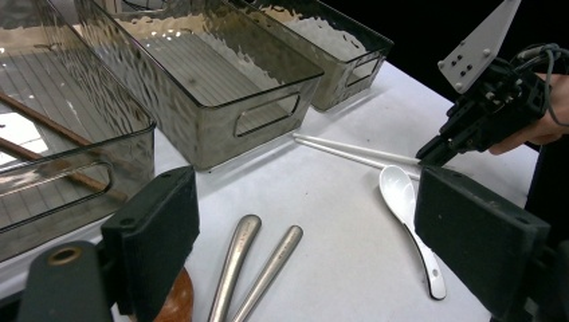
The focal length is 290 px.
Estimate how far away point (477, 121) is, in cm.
30.8
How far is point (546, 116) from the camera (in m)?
0.274
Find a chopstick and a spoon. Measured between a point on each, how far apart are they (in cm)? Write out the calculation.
Chopstick: at (15, 150), depth ~ 22.9 cm
Spoon: at (396, 184), depth ~ 31.3 cm
Difference in the image plane ~ 33.6 cm
Depth difference = 31.3 - 22.9 = 8.4 cm
Straight-line distance = sqrt(difference in the image plane**2 + depth difference**2) = sqrt(33.6**2 + 8.4**2) = 34.6 cm
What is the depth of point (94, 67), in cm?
24.0
